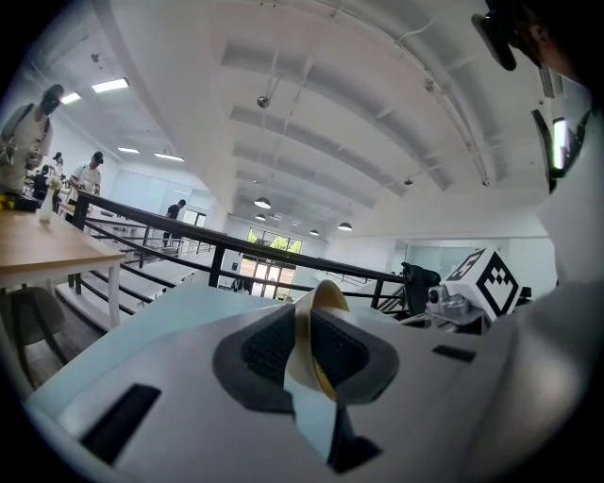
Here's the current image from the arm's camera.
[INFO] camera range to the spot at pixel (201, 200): 478 centimeters
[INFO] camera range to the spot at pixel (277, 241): 671 centimeters
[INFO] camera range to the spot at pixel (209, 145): 264 centimeters
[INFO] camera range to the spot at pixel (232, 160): 422 centimeters
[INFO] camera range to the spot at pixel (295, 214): 684 centimeters
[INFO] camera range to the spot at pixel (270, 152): 385 centimeters
